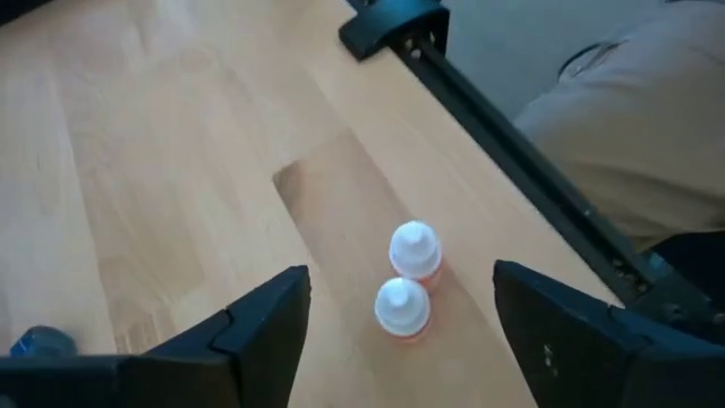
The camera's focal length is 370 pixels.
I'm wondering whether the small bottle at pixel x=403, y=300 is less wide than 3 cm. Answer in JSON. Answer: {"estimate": true}
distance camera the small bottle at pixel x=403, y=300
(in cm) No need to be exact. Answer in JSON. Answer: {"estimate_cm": 11}
